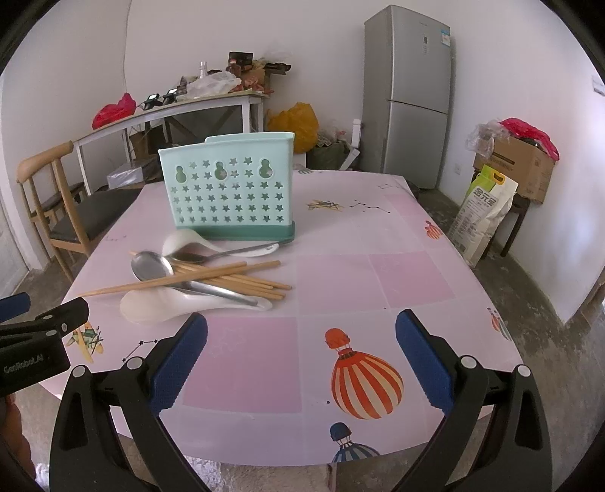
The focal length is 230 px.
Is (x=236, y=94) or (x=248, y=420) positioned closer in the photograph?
(x=248, y=420)

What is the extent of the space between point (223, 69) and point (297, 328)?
90.99 inches

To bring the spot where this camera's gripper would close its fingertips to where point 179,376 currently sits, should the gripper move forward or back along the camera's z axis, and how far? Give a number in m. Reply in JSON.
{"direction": "back", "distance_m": 0.056}

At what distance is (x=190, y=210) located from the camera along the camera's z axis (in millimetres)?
314

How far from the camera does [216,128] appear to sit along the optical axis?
1.680 metres

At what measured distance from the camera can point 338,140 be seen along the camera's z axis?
191.2 cm

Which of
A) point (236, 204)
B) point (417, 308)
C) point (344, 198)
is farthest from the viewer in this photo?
point (344, 198)

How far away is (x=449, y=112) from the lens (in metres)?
1.449

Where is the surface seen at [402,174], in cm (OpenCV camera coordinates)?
(85.7, -63.2, 173.5)

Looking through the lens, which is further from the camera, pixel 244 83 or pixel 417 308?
pixel 244 83

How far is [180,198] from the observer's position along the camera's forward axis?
0.991 ft

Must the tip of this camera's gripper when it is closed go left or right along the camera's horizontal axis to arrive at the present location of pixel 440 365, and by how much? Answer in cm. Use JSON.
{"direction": "right", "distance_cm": 4.8}

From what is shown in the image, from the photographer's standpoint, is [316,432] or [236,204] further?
[236,204]

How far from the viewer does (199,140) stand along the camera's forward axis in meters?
1.654

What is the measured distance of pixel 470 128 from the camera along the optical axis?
1.283m

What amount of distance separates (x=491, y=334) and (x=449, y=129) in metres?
2.092

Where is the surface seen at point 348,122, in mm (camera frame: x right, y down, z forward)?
(465, -1215, 1953)

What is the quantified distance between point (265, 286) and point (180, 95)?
1268 millimetres

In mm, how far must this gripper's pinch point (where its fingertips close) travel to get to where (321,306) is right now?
108

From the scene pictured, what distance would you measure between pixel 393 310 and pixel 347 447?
148 millimetres

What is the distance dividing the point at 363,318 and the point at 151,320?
0.726 ft

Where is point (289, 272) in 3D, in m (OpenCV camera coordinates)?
(-0.012, 0.027, 0.275)

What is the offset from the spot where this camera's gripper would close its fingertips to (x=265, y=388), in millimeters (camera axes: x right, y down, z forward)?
(-28, 73, 31)

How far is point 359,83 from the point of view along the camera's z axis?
1.734m

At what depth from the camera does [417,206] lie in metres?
0.442

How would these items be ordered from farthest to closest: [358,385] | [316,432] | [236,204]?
[236,204], [358,385], [316,432]

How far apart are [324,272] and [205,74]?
1545 mm
